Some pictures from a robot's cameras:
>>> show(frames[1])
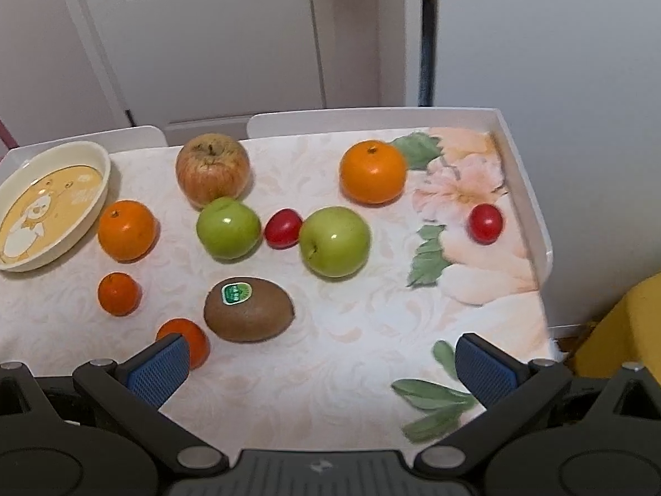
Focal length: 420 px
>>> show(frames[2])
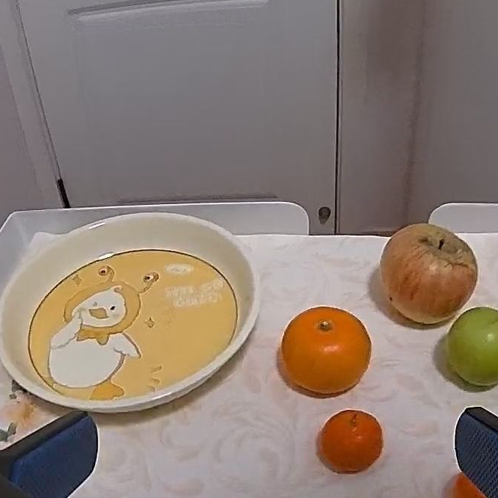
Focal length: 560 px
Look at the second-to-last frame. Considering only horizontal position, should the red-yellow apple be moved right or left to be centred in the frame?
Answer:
right
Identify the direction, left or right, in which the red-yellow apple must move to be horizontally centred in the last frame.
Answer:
left
